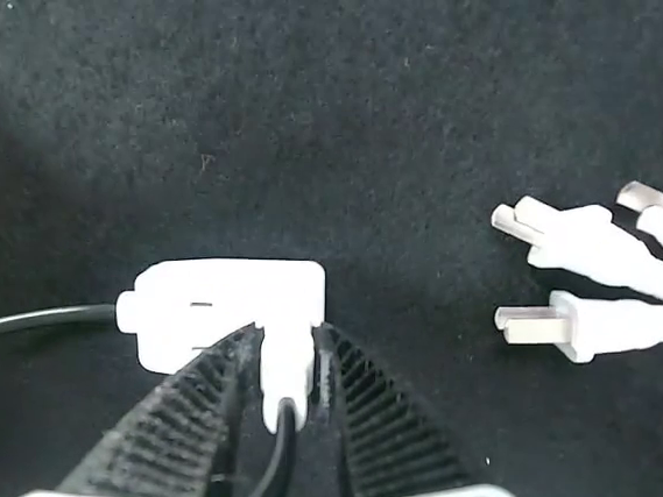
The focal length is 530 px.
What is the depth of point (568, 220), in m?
0.126
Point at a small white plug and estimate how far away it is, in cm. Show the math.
Pixel: (585, 328)
Edges: (591, 359), (598, 300)
Apparent span = √((598 − 591)² + (359 − 300)²) = 59 px
Real span ≈ 1.5 cm
Depth = focal length × real span / apparent span = 530 × 1.5 / 59 = 13.5 cm
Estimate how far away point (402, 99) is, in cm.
13.6
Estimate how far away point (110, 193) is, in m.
0.147
